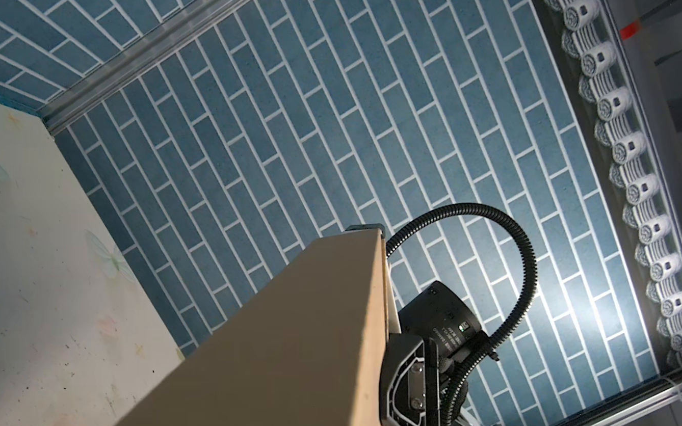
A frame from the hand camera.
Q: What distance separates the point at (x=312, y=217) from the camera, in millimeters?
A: 688
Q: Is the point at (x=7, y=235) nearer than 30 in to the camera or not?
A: yes
